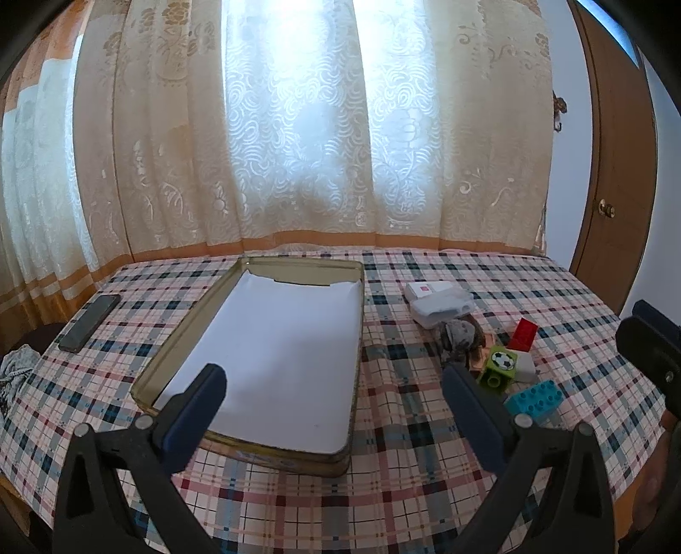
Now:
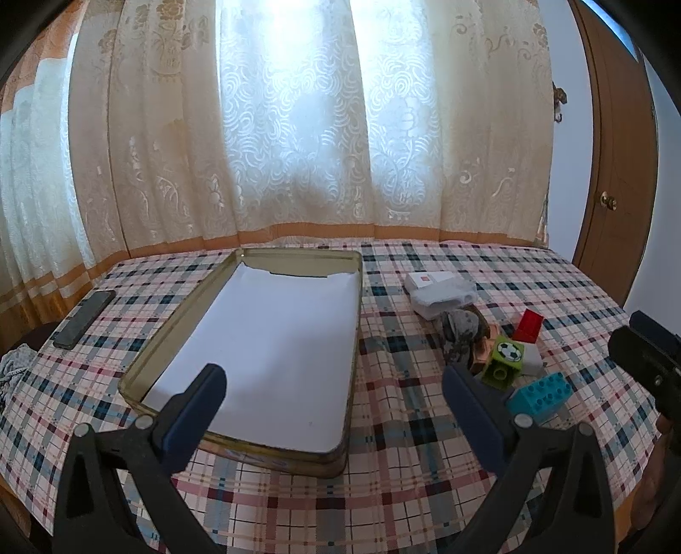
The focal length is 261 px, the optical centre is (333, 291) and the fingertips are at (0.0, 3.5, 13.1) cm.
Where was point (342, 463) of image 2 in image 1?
[346, 463]
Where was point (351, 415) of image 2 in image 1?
[354, 419]
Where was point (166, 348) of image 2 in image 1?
[175, 355]
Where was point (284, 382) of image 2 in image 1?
[287, 386]
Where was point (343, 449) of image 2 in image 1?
[348, 450]
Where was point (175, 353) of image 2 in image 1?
[183, 359]
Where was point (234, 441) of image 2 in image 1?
[245, 443]
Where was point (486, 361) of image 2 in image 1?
[481, 369]
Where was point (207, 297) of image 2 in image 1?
[214, 304]
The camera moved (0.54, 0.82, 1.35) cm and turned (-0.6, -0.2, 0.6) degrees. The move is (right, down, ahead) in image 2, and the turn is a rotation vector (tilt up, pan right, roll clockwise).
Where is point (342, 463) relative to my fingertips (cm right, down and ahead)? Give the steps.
Same point in image 1: (346, 463)
Lens distortion: too large to triangulate
Depth by eye ≈ 15.4 cm
Right of the camera ≈ 0.7 cm
Down from the camera ≈ 12.0 cm
Offset = (right, down, depth) − fingertips = (0.7, 12.0, 15.4) − (0.0, 3.5, 13.1) = (0.7, 8.5, 2.3) cm
Between the fingers? no
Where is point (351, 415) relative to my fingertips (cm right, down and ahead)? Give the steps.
Same point in image 1: (354, 419)
Lens distortion: small
With the camera's turn undone = (354, 419) rotated by (0.6, 0.2, -0.6) degrees = (356, 415)
Disparity in x = 356 − 351 = 5 px, too small to triangulate
Depth by eye ≈ 19.3 cm
Right of the camera ≈ 1.5 cm
Down from the camera ≈ 10.0 cm
Offset = (right, down, depth) − fingertips = (1.5, 10.0, 19.3) − (0.0, 3.5, 13.1) = (1.5, 6.5, 6.2) cm
Between the fingers? no
